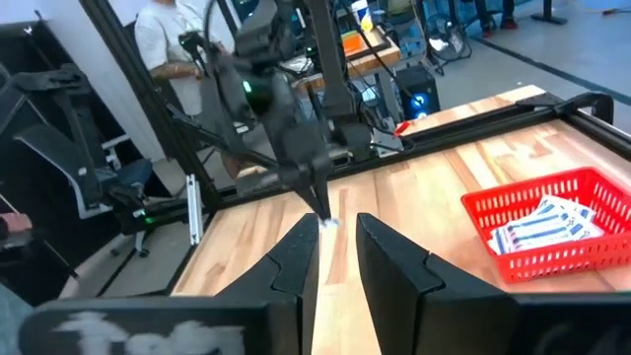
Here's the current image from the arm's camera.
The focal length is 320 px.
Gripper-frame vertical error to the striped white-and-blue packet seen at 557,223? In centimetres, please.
The gripper's vertical error to the striped white-and-blue packet seen at 557,223, expressed in its own frame, is 12.0 cm down.
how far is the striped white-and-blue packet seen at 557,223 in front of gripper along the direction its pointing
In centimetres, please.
Along the tool axis, the striped white-and-blue packet seen at 557,223 sits beyond the tool tip by 22.0 cm.
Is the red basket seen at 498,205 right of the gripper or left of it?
Horizontally, the red basket seen at 498,205 is offset from the gripper to the right.
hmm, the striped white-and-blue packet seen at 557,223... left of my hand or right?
For alignment with the striped white-and-blue packet seen at 557,223, the direction of travel is right.
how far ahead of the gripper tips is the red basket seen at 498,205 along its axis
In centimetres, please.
Looking down the gripper's axis, the fingertips are behind the red basket seen at 498,205 by 27.5 cm.
